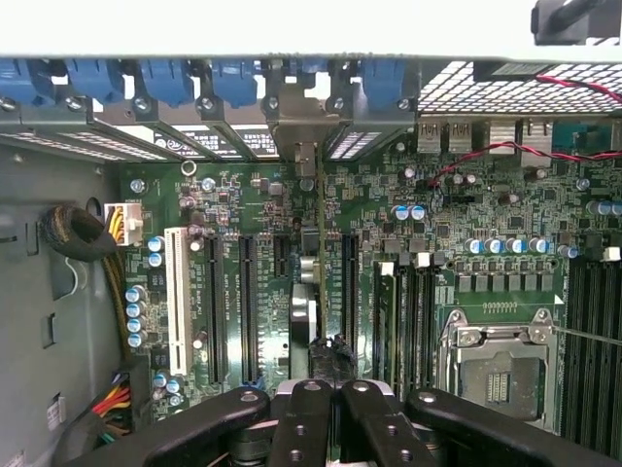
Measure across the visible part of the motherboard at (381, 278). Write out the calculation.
True size ≈ 30.0 cm
Edges: (126, 259), (609, 295)
Size in the image = √((609 − 126)² + (295 − 259)²) = 484 px
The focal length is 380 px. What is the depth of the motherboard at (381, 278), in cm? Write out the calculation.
Distance = focal length × true size / size in the image = 380 × 30.0 / 484 = 23.6 cm
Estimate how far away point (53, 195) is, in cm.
17.5
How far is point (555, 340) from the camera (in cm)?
24.1
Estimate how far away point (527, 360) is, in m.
0.241
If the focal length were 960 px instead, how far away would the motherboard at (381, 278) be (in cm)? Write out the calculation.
Distance = focal length × true size / size in the image = 960 × 30.0 / 484 = 59.5 cm
